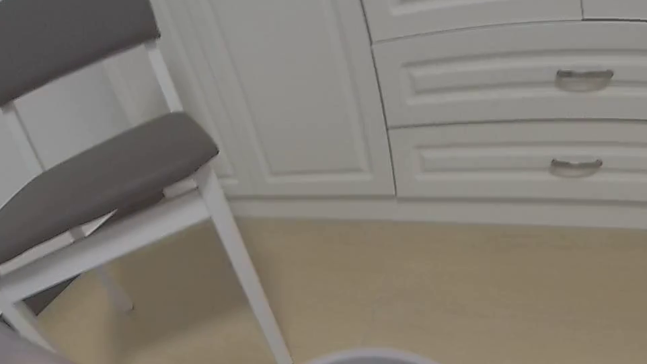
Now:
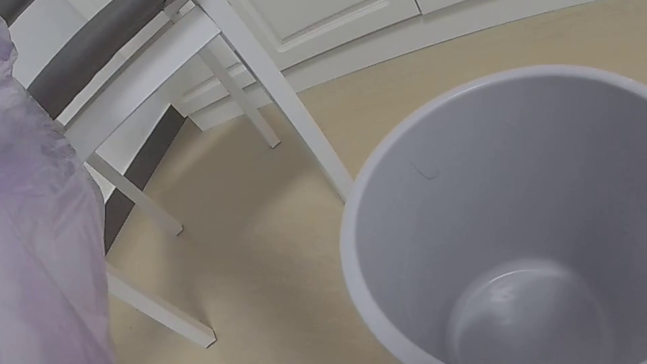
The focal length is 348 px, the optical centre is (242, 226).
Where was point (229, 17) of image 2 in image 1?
[220, 206]
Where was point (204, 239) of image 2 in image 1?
[149, 329]
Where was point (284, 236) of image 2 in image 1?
[216, 358]
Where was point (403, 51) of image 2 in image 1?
[372, 218]
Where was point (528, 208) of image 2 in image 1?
out of view
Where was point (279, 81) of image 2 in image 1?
[245, 261]
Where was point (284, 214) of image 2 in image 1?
[222, 337]
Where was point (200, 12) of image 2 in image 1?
[198, 196]
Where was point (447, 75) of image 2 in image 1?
[398, 259]
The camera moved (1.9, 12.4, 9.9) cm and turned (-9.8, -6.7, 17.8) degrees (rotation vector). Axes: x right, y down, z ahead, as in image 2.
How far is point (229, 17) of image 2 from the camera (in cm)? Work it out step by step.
Same point in image 1: (220, 206)
Lens distortion: too large to triangulate
Estimated depth ≈ 33.7 cm
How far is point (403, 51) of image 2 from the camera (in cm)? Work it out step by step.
Same point in image 1: (372, 218)
Lens distortion: too large to triangulate
Estimated depth ≈ 72.2 cm
